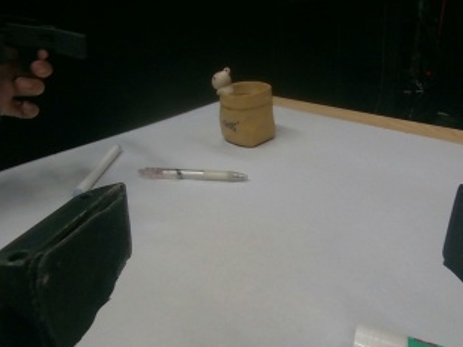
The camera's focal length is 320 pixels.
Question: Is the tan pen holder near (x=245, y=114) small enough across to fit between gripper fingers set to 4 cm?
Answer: No

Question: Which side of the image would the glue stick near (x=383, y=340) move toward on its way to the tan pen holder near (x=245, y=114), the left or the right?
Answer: Left

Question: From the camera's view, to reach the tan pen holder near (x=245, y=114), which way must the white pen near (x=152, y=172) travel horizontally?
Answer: Right

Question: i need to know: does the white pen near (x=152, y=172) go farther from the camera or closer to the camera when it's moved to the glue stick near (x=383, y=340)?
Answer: Closer

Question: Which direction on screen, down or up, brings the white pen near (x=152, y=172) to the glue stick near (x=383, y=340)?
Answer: Down

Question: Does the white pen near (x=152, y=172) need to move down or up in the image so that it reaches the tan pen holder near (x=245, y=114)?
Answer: Up

